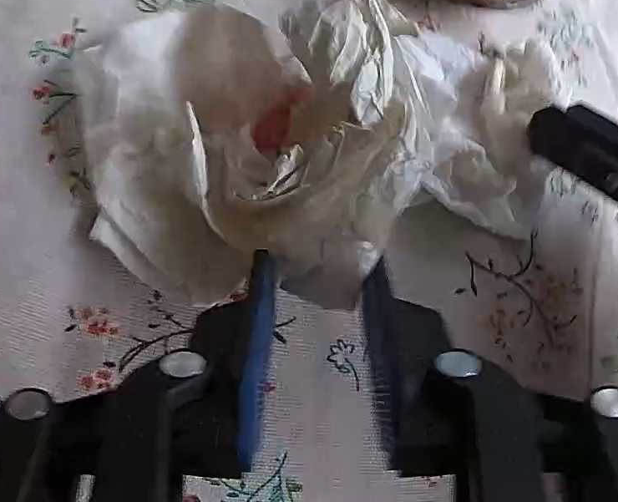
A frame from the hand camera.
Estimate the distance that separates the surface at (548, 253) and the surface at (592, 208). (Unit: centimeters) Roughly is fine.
It's about 3 centimeters.
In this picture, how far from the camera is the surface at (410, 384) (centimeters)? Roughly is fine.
Depth: 8 centimeters.
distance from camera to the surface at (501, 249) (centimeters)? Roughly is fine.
The surface at (501, 249) sits about 17 centimeters away.
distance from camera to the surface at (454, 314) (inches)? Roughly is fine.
Approximately 6 inches.
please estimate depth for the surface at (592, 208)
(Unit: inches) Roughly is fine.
7 inches.
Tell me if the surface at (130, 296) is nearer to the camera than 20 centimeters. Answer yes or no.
Yes
